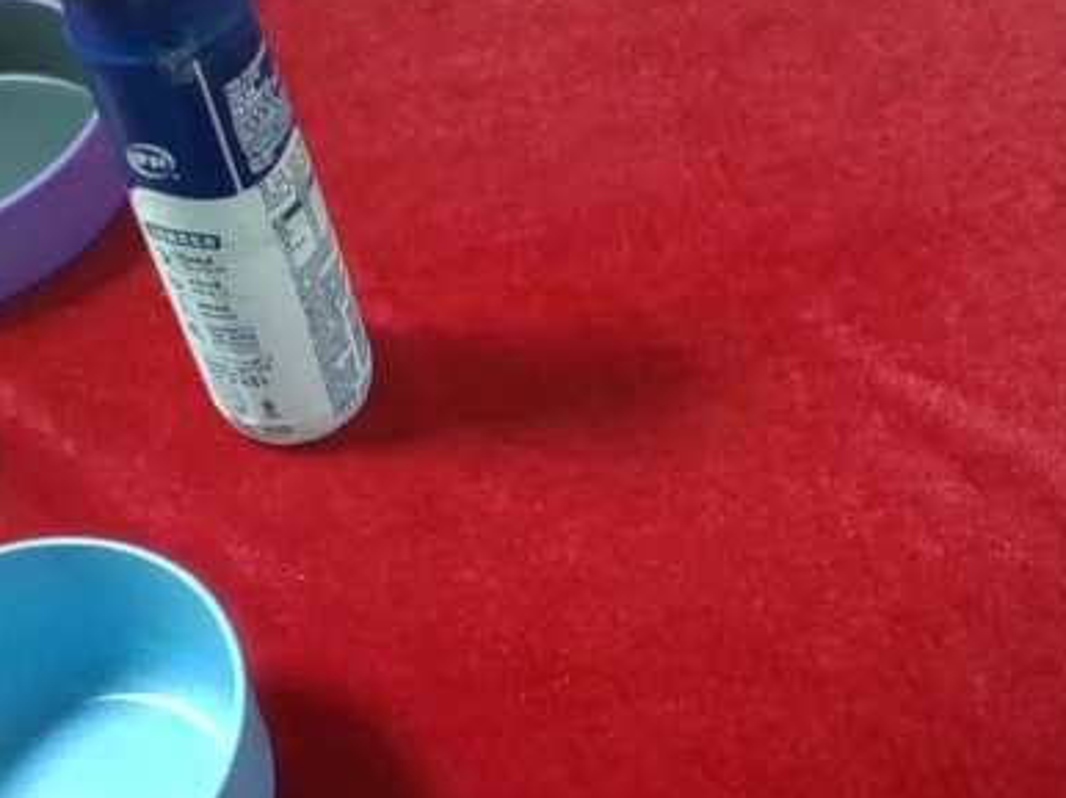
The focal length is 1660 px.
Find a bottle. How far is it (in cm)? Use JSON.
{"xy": [208, 156], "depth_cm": 42.1}
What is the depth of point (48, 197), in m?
0.555
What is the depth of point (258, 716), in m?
0.401
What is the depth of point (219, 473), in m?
0.503
